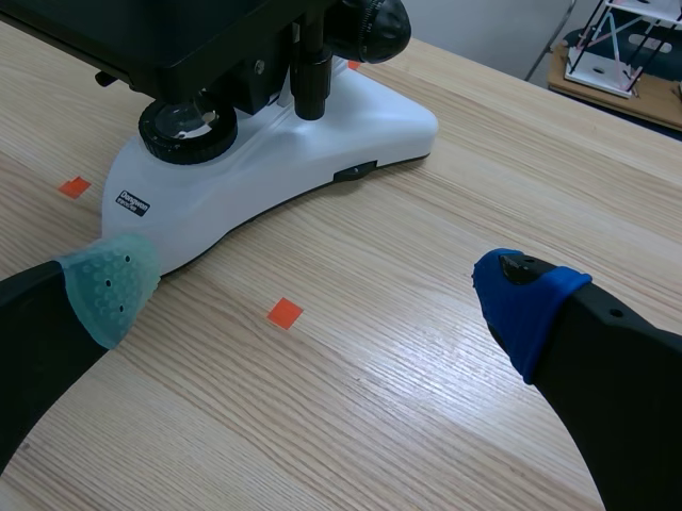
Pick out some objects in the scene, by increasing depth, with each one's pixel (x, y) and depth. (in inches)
orange tape square: [285, 313], 12.0 in
white metal stand: [276, 157], 12.1 in
orange tape square: [72, 188], 13.6 in
white metal stand: [614, 77], 39.4 in

